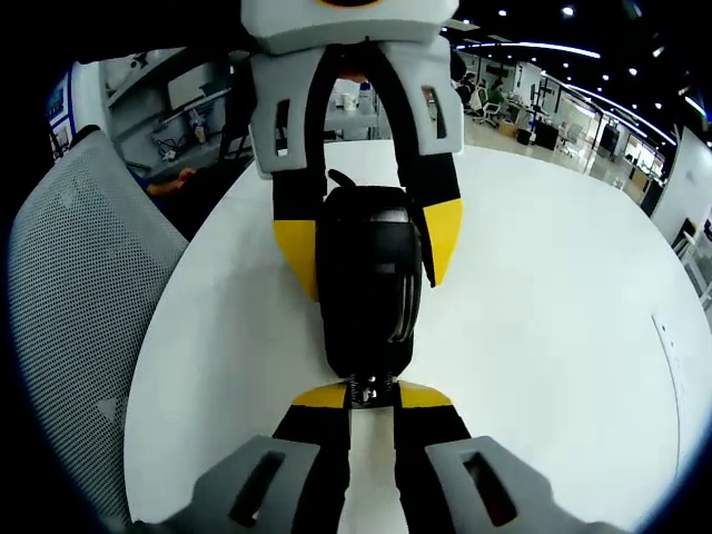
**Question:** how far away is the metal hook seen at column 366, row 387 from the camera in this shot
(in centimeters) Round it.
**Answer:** 11

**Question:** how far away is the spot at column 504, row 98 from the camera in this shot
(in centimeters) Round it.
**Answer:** 312

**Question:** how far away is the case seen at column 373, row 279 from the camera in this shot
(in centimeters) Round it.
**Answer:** 9

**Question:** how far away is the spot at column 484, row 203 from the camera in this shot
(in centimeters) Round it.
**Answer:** 26

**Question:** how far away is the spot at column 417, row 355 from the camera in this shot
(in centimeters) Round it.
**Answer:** 14

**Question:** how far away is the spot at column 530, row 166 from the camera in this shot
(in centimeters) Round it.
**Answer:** 37

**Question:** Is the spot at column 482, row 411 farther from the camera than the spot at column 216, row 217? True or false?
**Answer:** false

